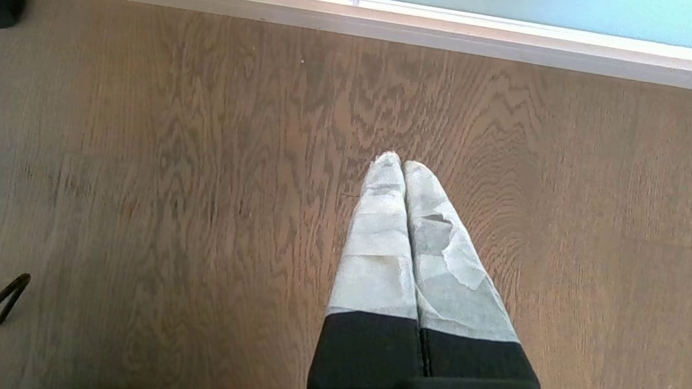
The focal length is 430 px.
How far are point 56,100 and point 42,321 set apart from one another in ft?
1.03

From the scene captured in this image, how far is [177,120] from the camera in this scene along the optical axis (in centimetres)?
61.9

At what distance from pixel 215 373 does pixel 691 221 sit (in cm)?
72.2

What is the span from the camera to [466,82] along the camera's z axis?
2.003 feet

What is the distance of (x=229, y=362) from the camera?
609mm

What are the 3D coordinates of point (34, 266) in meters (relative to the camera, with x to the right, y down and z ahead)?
(-0.440, 0.102, 0.618)

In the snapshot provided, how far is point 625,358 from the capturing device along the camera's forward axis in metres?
0.60

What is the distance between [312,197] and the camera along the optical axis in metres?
0.61

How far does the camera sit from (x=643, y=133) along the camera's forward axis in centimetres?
60.6

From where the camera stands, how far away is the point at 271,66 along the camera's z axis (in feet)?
2.03

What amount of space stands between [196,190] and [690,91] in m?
0.73

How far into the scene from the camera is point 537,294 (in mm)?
607

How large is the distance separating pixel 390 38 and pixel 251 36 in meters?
0.20

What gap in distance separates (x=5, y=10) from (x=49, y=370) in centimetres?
50.4

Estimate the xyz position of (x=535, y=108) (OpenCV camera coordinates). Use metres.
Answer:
(0.276, -0.124, 0.608)

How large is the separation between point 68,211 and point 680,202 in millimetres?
884

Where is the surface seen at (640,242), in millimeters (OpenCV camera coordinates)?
(431, 70, 606)

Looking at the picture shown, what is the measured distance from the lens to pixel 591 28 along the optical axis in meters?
0.51
